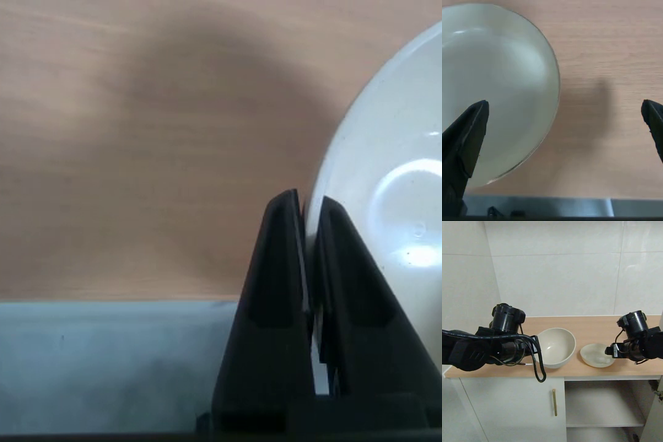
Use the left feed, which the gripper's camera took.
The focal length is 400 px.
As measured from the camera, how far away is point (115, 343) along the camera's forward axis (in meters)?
0.893

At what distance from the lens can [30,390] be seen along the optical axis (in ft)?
2.751

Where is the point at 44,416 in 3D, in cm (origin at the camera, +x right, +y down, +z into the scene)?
(-34.4, 38.8, 83.1)

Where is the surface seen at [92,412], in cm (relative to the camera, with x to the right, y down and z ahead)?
(-25.9, 39.4, 84.9)

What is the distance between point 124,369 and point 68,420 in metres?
0.136

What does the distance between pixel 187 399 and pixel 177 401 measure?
0.021m

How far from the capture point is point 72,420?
0.838 meters

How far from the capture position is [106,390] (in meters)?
0.865

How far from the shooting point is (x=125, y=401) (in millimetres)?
866

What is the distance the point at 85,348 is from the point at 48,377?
3.33 inches

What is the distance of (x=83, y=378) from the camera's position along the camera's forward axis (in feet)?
2.830

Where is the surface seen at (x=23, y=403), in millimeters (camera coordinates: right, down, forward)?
(-382, 358, 830)

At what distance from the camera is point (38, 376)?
2.782 feet

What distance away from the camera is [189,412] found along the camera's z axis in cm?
88.3

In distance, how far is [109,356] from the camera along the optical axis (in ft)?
2.896
